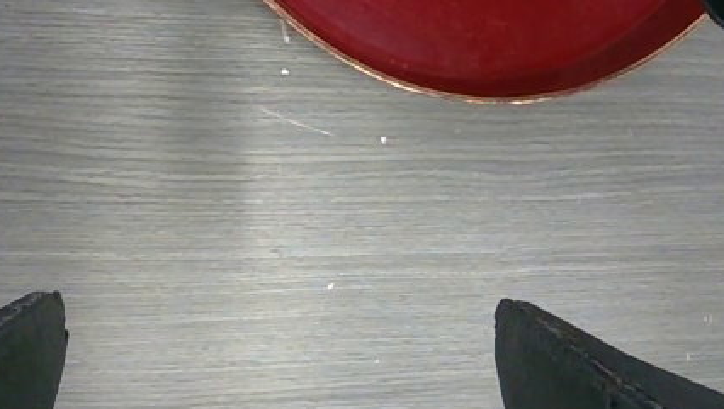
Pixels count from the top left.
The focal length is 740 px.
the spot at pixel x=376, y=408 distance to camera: 36.5 cm
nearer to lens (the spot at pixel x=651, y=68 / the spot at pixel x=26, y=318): The spot at pixel x=26, y=318
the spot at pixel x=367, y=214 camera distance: 35.0 cm
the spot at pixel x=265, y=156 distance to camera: 33.2 cm
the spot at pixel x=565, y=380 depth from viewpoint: 11.4 cm
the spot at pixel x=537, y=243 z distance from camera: 37.7 cm
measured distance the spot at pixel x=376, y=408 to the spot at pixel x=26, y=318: 26.4 cm
